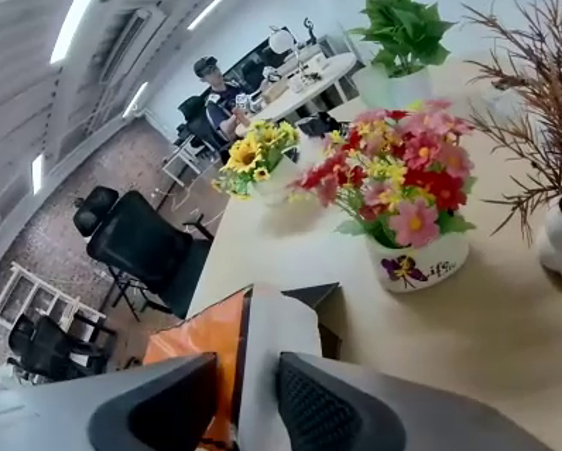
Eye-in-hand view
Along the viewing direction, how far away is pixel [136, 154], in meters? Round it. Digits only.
4.69
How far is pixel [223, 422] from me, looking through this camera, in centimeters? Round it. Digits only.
8
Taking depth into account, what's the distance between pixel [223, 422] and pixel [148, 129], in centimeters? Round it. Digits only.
672
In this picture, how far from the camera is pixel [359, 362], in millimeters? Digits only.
218
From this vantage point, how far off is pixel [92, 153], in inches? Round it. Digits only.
152
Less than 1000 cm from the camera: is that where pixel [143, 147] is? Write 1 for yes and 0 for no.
1
